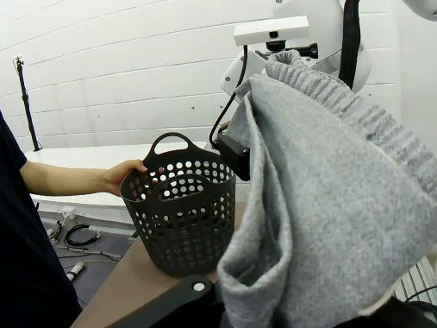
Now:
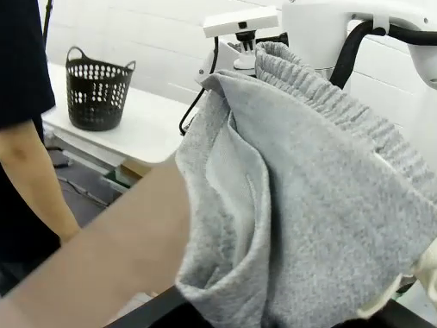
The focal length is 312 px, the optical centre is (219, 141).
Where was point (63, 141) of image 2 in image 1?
[84, 217]
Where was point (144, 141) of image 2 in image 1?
hidden
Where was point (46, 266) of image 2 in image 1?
[72, 325]
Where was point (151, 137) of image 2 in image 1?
hidden
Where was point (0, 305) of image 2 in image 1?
out of view
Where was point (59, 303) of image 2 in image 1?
out of view
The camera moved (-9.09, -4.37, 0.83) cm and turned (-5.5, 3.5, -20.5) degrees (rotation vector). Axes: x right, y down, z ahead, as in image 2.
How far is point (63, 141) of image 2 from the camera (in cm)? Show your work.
Match in image 1: (84, 217)
Lens distortion: too large to triangulate
Estimated depth ~ 208.0 cm
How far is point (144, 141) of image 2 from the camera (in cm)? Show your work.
Match in image 1: hidden, so can't triangulate
Estimated depth ~ 99.1 cm
